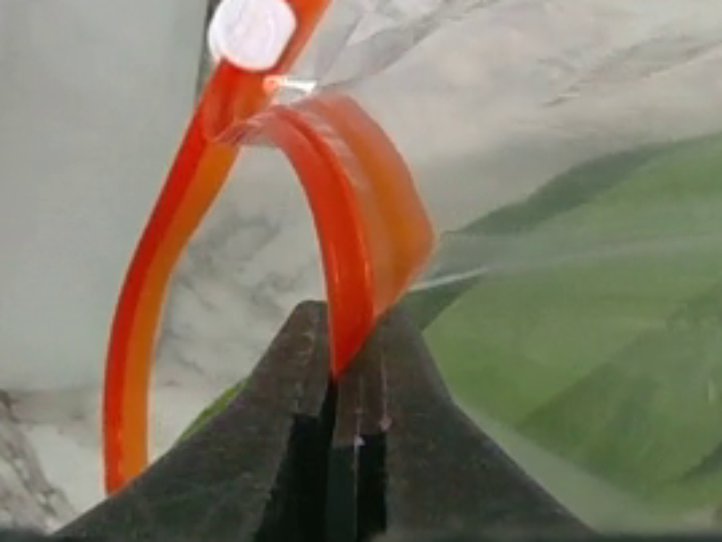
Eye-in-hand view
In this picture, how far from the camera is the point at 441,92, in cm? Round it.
It's roughly 44 cm from the lens.
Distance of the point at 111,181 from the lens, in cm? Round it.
Around 45 cm.
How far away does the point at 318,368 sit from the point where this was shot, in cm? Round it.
I'd estimate 12 cm.
